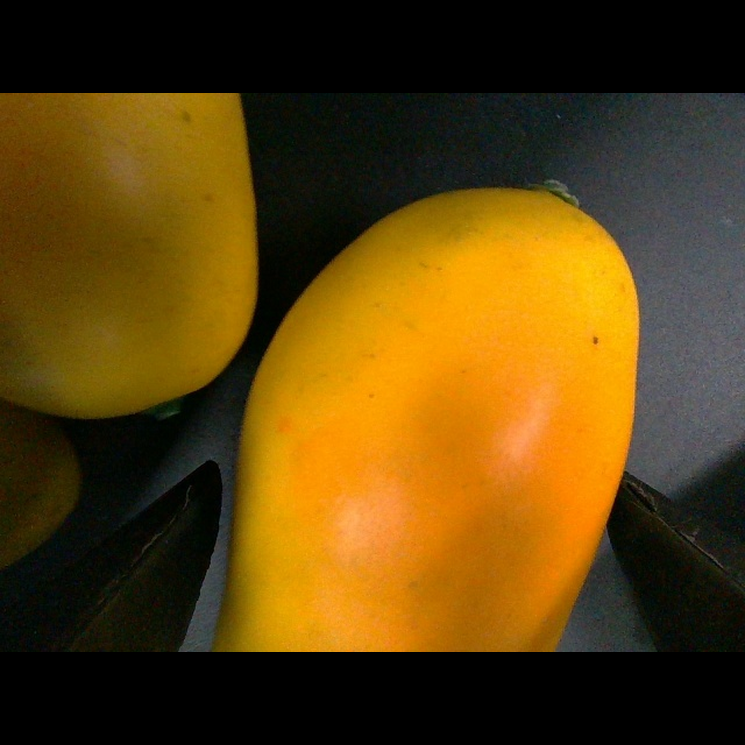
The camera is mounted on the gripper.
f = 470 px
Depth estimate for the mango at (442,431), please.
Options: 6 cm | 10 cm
6 cm
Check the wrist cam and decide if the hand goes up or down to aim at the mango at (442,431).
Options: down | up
up
